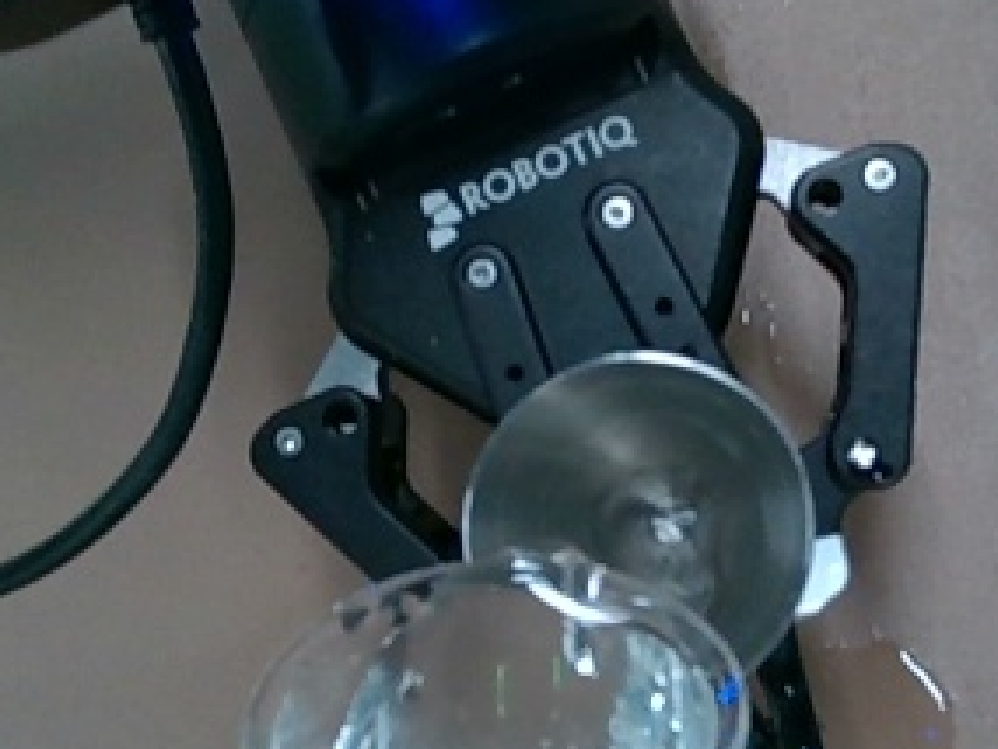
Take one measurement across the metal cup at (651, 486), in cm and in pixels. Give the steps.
Physical size ≈ 4.0 cm
Endpoints: (500, 427), (809, 549)
Size in the image = √((809 − 500)² + (549 − 427)²) = 332 px
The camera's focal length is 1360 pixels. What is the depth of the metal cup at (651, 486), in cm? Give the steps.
Distance = focal length × physical size ÷ size in the image = 1360 × 4.0 ÷ 332 = 16.4 cm
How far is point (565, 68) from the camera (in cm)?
17.8
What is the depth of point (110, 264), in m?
0.39
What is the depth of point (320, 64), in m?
0.17
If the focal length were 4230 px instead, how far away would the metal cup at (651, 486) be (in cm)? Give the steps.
Distance = focal length × physical size ÷ size in the image = 4230 × 4.0 ÷ 332 = 51.0 cm
